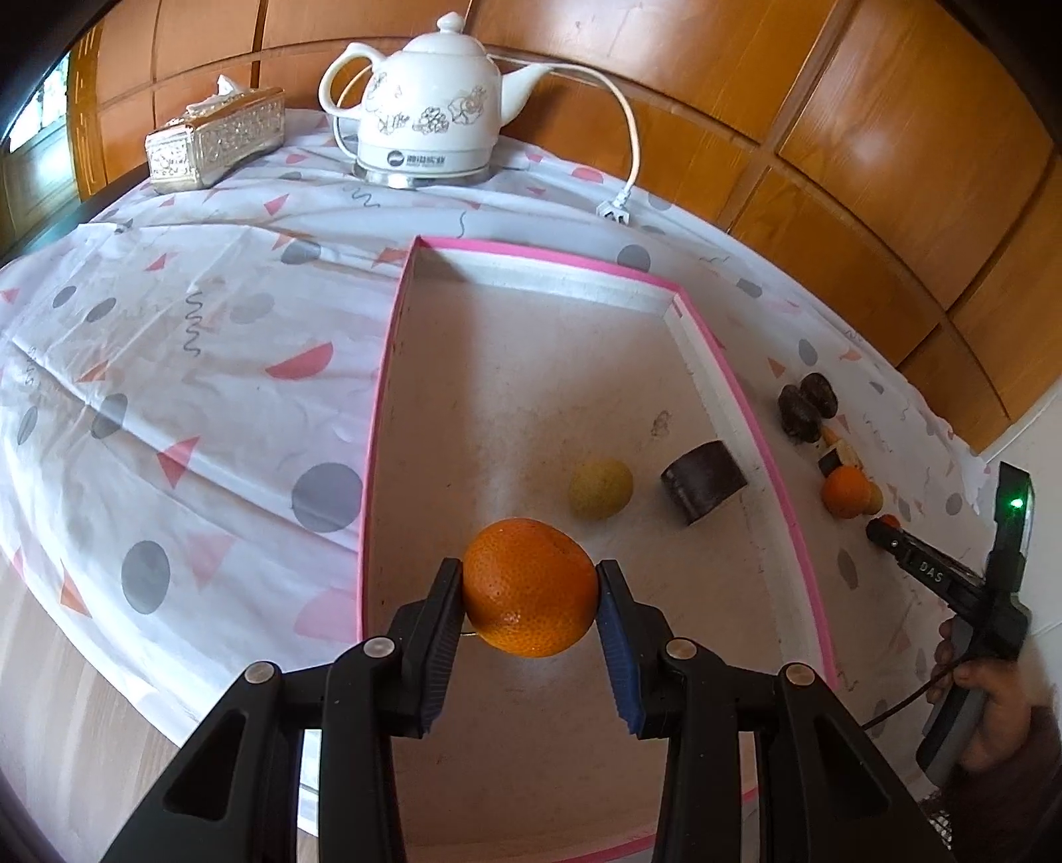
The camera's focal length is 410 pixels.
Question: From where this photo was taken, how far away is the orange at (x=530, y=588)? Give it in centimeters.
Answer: 10.2 cm

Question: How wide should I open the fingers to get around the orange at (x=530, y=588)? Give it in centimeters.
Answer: 3.7 cm

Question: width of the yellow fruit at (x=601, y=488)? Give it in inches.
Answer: 1.0 in

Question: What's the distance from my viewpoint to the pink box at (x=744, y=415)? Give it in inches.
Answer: 8.1 in

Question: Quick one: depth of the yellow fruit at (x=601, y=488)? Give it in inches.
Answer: 6.2 in

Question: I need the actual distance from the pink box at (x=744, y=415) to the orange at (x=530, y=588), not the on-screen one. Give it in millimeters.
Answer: 169 mm

